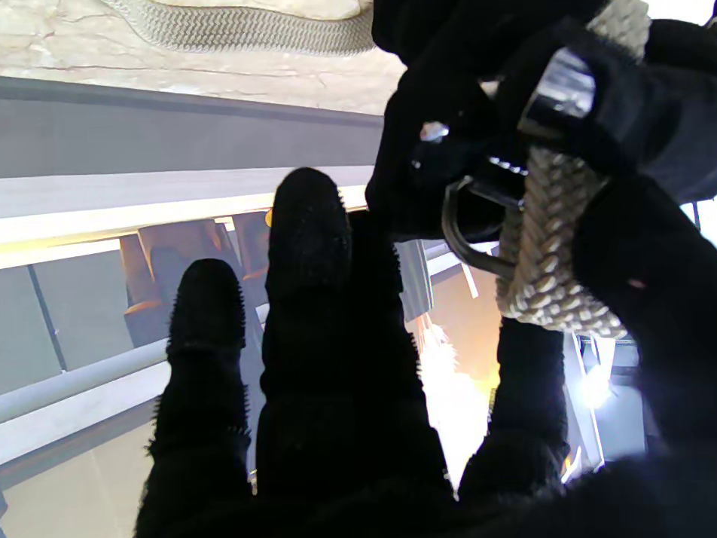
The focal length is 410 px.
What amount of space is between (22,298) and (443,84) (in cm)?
35.1

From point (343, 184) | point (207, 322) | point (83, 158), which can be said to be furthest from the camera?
point (343, 184)

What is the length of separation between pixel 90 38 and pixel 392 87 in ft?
1.221

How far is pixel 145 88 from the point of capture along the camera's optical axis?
412mm

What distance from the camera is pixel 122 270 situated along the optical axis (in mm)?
365

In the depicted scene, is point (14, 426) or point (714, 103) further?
point (14, 426)

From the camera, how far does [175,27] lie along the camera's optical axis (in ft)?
1.003

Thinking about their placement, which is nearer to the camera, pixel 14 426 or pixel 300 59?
pixel 14 426

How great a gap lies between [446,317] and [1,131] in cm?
61.8

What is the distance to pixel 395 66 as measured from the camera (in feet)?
1.636

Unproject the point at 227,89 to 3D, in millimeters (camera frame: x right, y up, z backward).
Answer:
(-143, 198, -461)

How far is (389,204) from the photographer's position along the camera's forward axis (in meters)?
0.116

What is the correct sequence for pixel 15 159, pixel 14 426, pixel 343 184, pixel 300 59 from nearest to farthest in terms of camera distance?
pixel 14 426 → pixel 15 159 → pixel 300 59 → pixel 343 184

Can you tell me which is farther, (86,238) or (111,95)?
(111,95)

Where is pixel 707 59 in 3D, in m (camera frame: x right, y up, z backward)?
(0.102, 0.061, -0.114)

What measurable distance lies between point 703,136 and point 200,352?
12.7 cm

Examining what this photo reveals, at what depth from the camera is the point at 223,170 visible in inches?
18.17

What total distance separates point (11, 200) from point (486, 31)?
0.373m

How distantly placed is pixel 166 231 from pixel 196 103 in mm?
156

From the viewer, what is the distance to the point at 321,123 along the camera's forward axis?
1.973 feet

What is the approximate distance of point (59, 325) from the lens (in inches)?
12.82

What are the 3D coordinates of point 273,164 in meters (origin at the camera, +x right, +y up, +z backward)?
(-0.105, 0.129, -0.515)

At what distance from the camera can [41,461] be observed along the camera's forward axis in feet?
0.983
